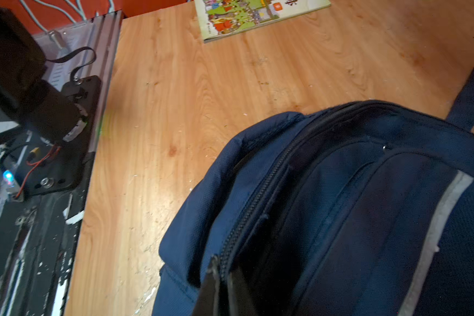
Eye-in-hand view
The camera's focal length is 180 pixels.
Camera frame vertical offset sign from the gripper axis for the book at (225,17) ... up
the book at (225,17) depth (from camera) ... 35 centimetres
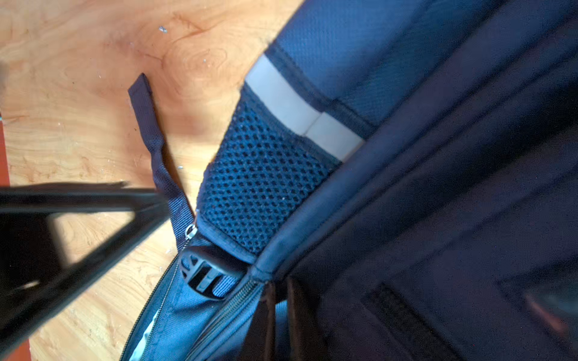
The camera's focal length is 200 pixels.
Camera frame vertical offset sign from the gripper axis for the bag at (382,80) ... up
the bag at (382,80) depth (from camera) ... 7 centimetres
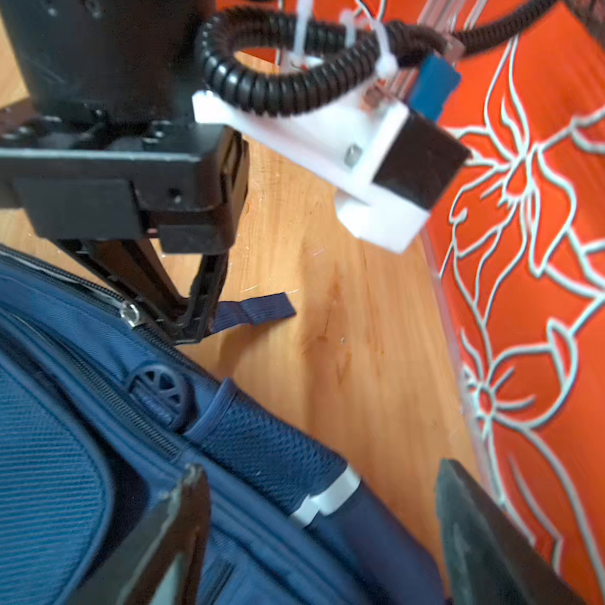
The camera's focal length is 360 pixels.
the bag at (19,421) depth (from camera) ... 19 centimetres
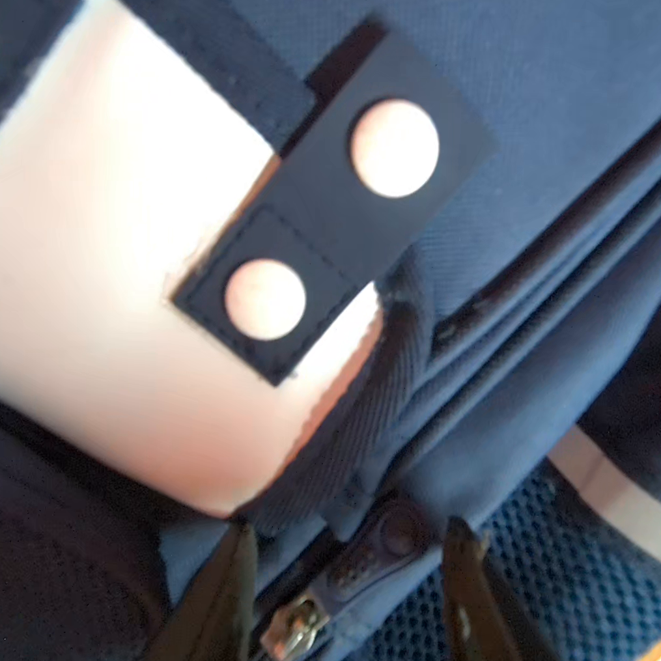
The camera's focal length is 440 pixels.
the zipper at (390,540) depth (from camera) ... 10 centimetres
